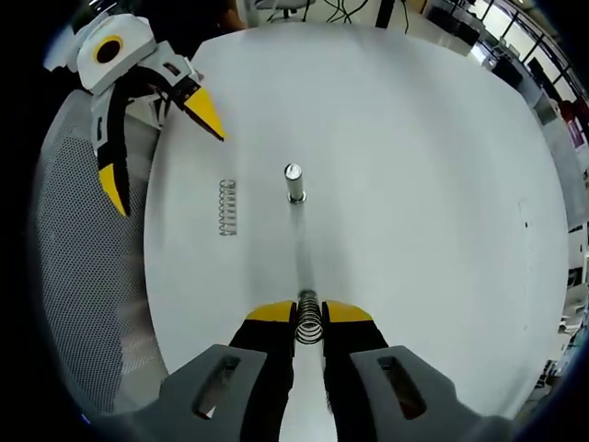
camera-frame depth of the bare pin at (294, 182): 13.3 cm
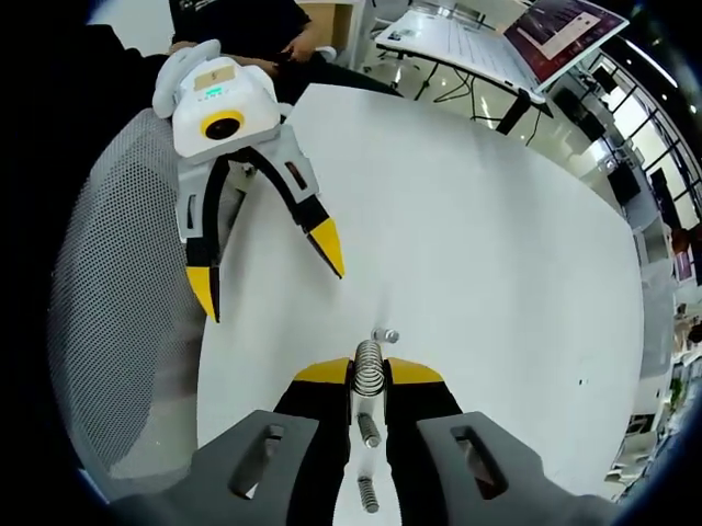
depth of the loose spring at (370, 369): 10.7 cm
